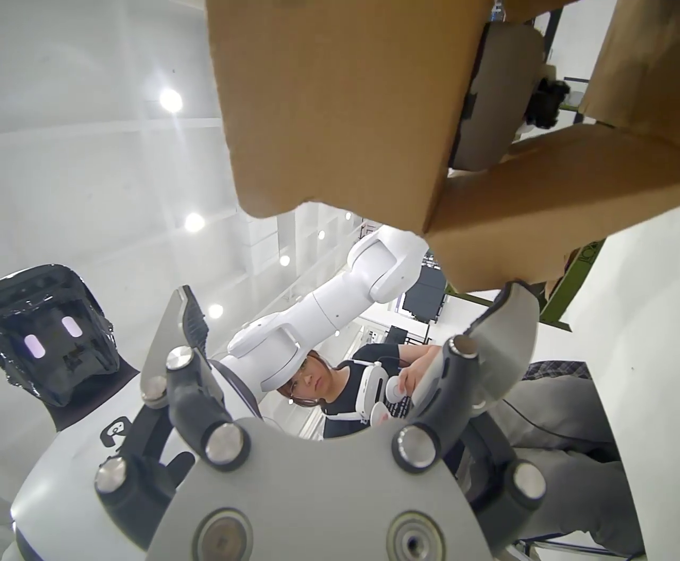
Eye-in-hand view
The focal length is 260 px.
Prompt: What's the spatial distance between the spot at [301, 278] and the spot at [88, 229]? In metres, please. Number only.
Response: 4.0

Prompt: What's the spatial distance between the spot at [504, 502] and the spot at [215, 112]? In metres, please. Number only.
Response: 5.2

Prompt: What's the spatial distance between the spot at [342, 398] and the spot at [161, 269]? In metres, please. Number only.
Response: 4.4

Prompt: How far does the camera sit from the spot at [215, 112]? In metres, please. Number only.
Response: 4.1

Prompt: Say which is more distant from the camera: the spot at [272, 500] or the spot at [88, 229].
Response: spot at [88, 229]

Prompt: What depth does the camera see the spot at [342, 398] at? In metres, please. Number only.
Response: 0.9

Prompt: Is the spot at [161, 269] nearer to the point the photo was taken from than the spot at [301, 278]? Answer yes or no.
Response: Yes.

